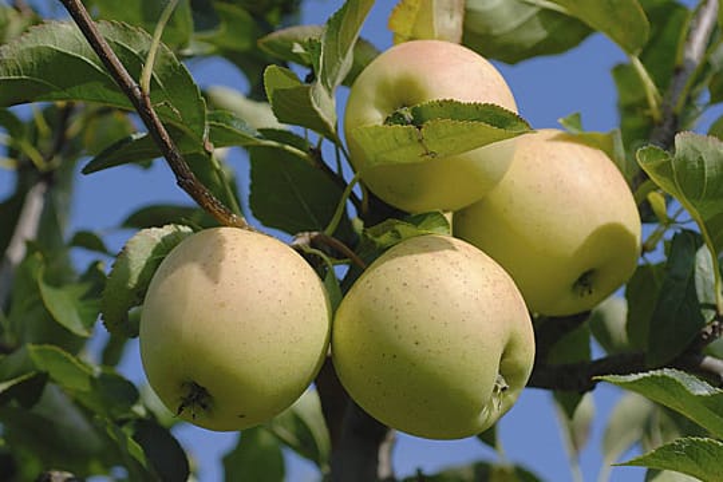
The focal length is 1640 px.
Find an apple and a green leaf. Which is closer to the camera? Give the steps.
Apple: pixel (434, 339), depth ≈ 56.8 cm
Green leaf: pixel (182, 139), depth ≈ 64.9 cm
Comparison: 56.8 < 64.9
Closer to the camera: apple
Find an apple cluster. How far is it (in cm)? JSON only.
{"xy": [409, 293], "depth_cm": 57.9}
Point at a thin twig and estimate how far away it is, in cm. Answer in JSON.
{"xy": [328, 243], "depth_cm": 63.3}
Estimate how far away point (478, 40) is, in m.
0.783
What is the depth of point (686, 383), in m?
0.569
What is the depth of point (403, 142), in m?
0.593
